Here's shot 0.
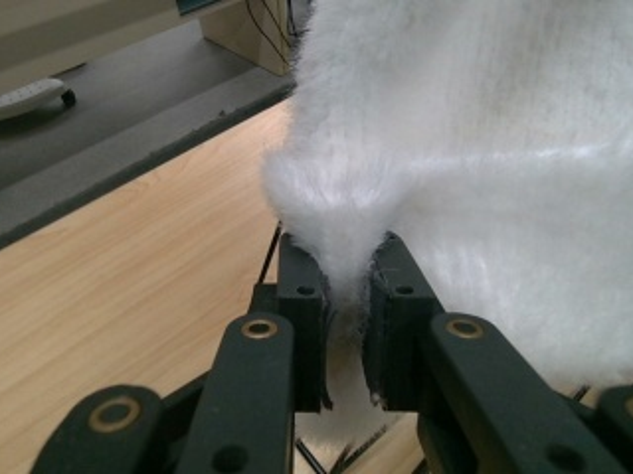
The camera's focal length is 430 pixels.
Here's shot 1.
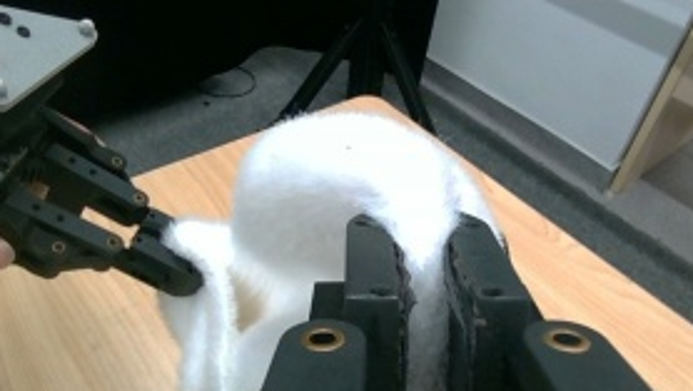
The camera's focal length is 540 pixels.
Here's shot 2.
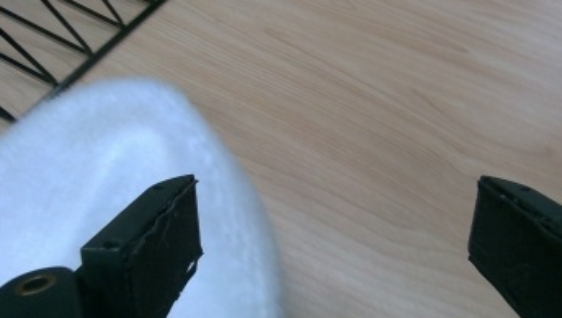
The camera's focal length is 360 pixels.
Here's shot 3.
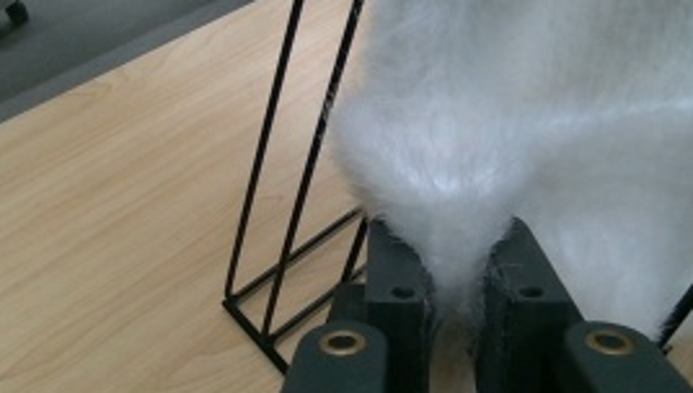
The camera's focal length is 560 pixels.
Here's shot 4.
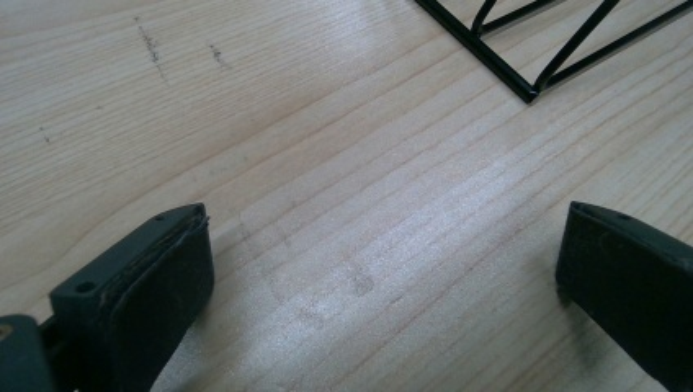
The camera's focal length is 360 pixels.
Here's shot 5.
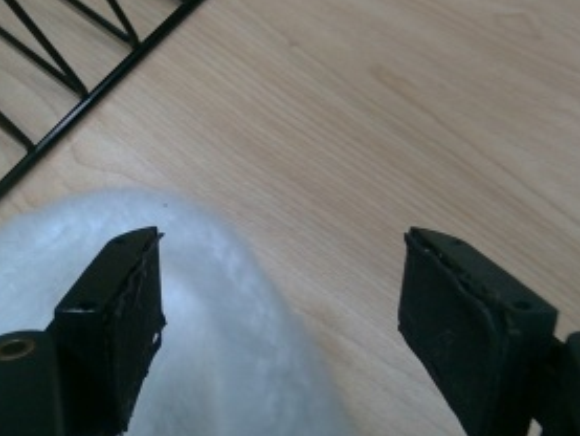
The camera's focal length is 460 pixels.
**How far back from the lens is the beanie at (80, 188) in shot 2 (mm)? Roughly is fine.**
204

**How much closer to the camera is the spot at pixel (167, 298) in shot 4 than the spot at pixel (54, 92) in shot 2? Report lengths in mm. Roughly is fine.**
166

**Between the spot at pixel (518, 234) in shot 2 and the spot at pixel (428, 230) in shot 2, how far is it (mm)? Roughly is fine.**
128

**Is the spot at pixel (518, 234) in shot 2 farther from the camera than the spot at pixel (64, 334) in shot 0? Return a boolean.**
false

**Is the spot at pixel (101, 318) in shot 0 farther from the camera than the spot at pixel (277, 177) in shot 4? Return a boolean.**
true

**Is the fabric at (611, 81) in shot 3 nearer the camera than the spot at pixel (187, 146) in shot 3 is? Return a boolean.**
true

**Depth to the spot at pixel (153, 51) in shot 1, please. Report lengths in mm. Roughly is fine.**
1589

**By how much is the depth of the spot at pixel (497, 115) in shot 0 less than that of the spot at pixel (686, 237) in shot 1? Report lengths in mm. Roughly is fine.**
1250

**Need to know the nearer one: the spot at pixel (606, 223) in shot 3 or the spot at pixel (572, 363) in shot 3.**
spot at pixel (572, 363) in shot 3

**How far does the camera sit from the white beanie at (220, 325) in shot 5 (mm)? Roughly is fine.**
160

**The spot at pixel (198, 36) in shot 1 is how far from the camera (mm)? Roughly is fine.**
1641

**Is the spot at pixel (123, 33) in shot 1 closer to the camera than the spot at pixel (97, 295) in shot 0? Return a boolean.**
false

